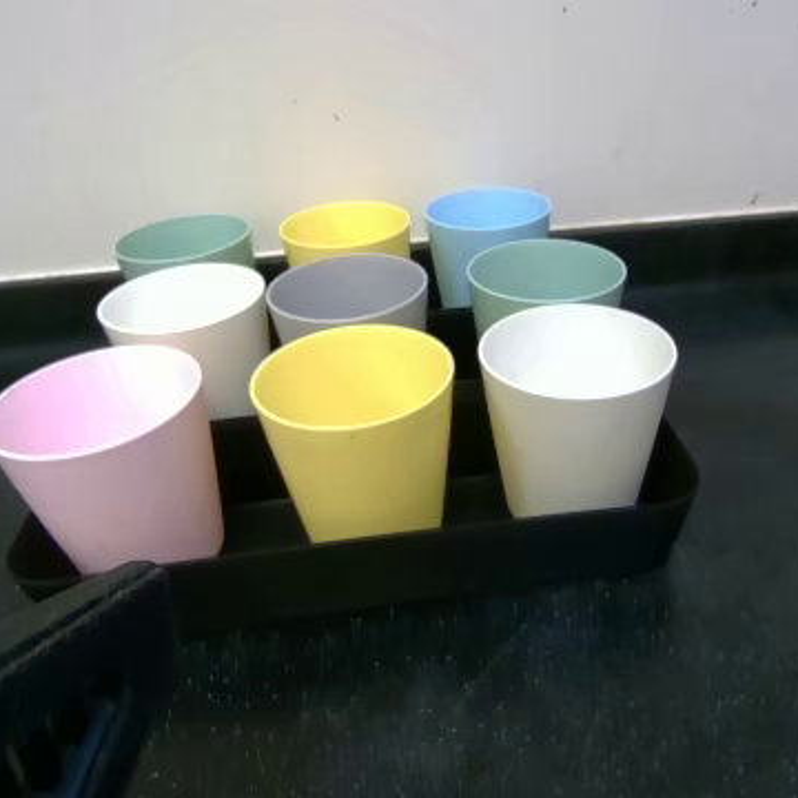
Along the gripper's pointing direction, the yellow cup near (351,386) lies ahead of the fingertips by 7.8 in.
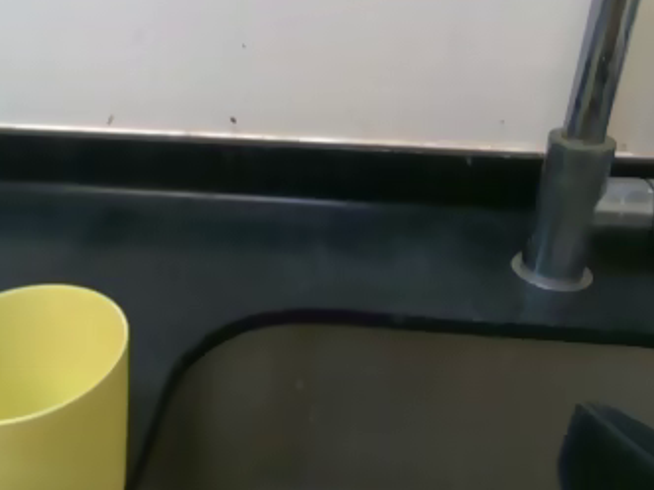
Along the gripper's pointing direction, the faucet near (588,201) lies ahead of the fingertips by 10.5 in.
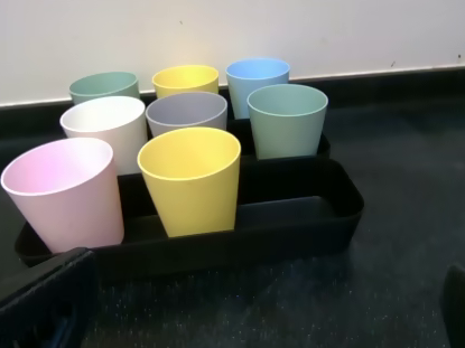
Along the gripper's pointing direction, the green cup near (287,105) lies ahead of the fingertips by 11.5 in.
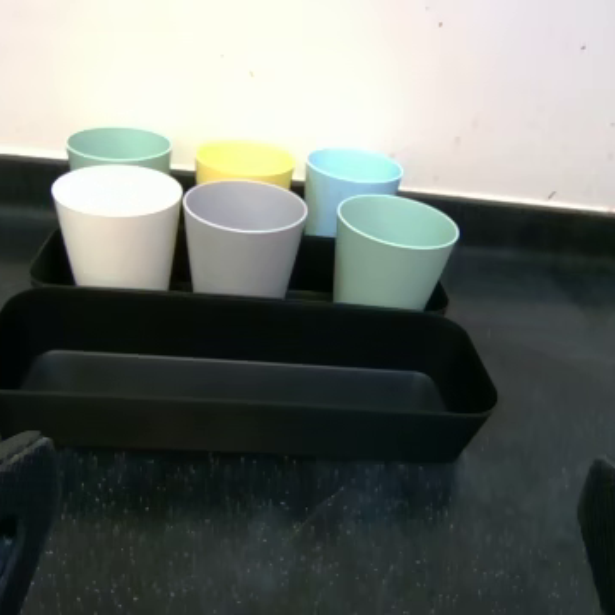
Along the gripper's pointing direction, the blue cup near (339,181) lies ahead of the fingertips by 12.8 in.
